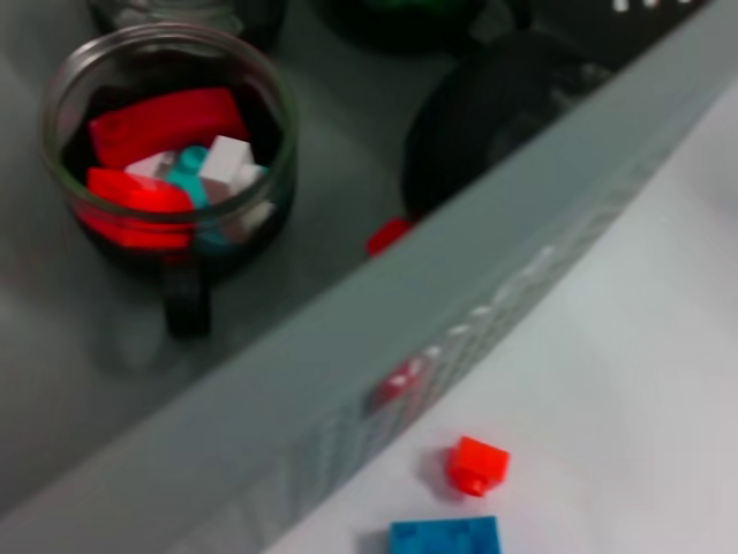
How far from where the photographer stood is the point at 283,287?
0.797ft

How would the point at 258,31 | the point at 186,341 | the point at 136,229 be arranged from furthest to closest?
1. the point at 258,31
2. the point at 186,341
3. the point at 136,229

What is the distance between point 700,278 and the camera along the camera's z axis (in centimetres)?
26.4

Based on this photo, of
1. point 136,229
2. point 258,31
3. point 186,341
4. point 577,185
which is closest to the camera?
point 577,185

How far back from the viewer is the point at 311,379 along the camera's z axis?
2.83 inches

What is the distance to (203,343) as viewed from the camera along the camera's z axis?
231mm

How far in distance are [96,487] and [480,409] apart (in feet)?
0.60

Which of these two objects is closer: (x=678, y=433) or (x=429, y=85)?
(x=678, y=433)

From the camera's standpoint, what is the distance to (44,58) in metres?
0.28

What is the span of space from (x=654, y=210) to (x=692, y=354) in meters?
0.06

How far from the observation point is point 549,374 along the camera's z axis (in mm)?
242

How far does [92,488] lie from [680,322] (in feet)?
0.77

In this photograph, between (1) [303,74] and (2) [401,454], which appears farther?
(1) [303,74]

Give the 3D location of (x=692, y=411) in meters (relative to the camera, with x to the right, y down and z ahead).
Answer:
(0.112, 0.044, 0.241)

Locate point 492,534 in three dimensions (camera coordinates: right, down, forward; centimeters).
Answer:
(3.8, 7.3, 20.5)

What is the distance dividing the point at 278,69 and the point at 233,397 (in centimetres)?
23.8

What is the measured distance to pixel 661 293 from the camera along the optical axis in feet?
0.85

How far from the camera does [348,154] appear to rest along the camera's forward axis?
271 millimetres

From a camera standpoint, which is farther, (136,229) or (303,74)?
(303,74)

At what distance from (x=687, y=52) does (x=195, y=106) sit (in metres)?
0.17

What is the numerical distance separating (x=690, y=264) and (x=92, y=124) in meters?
0.22

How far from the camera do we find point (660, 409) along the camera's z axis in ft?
0.79

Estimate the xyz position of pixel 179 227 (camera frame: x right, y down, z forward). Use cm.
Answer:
(-5.0, -1.5, 19.3)
